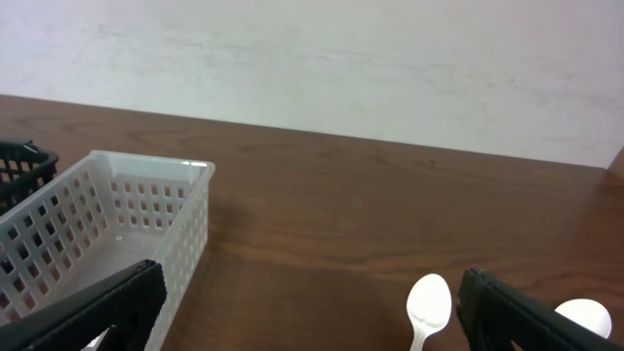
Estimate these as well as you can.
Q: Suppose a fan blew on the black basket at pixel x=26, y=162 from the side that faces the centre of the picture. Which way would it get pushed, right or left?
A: Left.
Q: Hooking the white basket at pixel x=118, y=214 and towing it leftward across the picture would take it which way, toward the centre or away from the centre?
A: Away from the centre.
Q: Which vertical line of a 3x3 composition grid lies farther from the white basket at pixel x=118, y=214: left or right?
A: Right.
